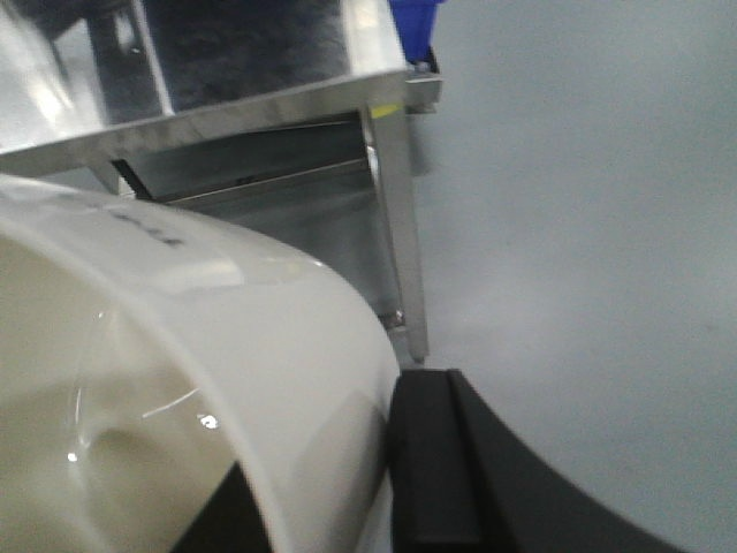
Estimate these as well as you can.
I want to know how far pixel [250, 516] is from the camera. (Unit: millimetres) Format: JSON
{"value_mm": 78}
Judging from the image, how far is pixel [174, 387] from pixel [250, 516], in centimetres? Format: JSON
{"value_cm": 10.3}
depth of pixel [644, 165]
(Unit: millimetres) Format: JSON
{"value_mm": 1366}
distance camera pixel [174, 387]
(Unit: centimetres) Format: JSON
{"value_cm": 17.2}
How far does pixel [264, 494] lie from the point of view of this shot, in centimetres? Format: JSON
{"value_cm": 7.6}
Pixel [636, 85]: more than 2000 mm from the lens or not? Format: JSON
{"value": false}
